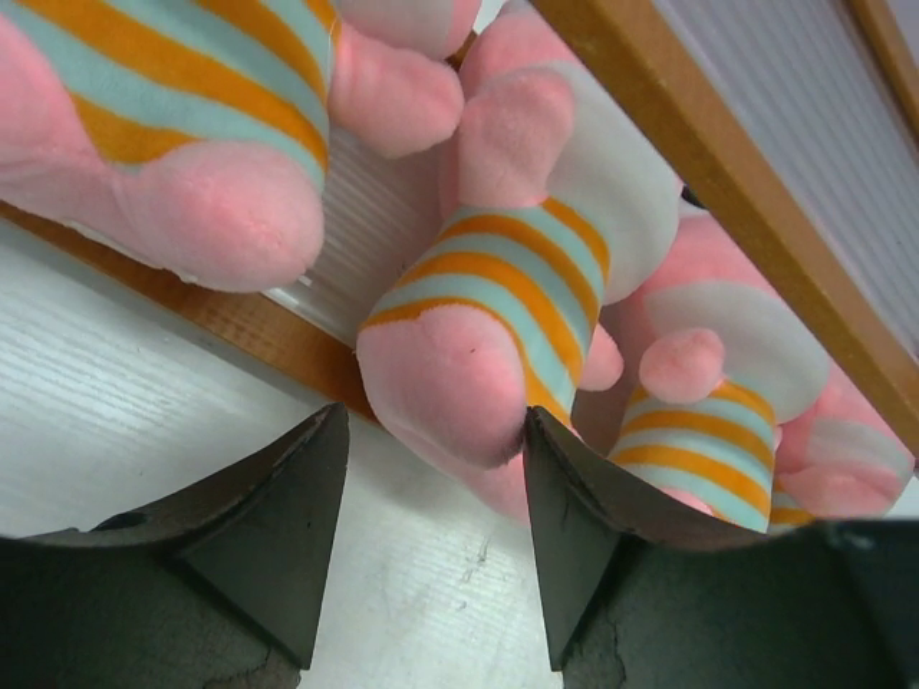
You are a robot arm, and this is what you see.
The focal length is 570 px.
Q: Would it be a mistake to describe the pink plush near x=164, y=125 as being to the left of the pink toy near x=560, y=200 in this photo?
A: no
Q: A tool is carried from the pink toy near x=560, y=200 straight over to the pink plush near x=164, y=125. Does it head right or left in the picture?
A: left
